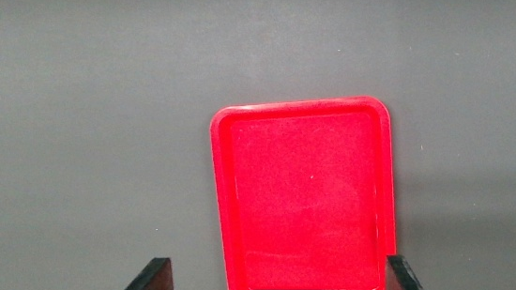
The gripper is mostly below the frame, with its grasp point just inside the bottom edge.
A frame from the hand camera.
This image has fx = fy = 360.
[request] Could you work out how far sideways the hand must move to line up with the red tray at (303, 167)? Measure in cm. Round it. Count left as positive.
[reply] -1
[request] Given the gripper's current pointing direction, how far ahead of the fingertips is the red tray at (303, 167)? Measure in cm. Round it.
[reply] 40
